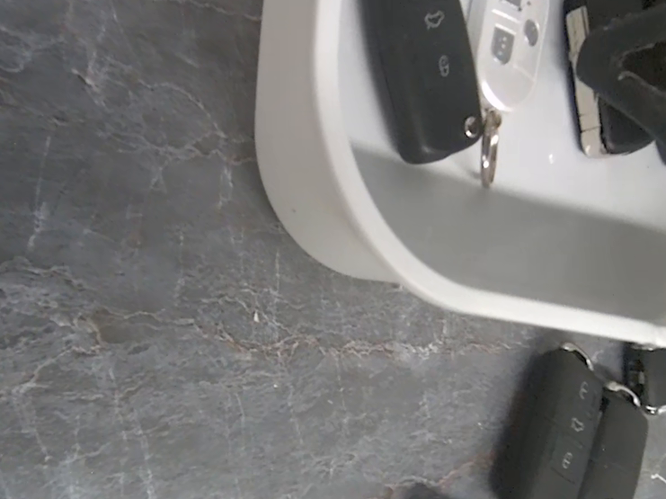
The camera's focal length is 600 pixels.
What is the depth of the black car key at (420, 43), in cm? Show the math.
Physical span ≈ 3.3 cm
Edge pixels: (372, 55), (467, 32)
Apparent span = √((467 - 372)² + (55 - 32)²) = 98 px
Depth = focal length · physical span / apparent span = 600 · 3.3 / 98 = 20.2 cm
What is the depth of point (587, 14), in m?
0.231
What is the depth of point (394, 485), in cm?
21.7
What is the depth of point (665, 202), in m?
0.273
